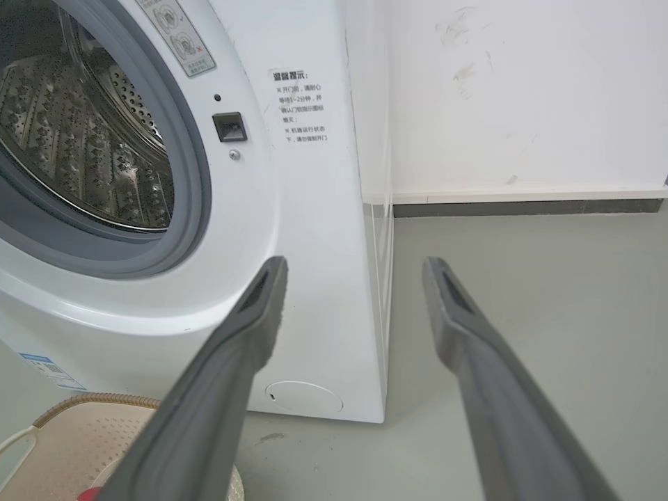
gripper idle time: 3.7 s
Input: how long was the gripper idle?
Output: The gripper was idle for 3.7 s.
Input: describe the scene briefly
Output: A white front-loading washing machine with its drum open stands on a grey floor by a white wall, with a beige basket at lower left and two grey gripper fingers in the foreground.
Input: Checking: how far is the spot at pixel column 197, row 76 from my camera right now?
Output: 25.0 cm
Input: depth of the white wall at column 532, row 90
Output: 71.4 cm
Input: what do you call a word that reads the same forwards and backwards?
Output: It's called a palindrome.
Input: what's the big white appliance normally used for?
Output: It's a washing machine, used for washing clothes.
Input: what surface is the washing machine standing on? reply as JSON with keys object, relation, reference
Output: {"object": "washing machine", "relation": "on", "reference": "grey floor"}
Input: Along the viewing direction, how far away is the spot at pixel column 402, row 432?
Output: 53.7 cm
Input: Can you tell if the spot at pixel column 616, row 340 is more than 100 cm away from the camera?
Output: no
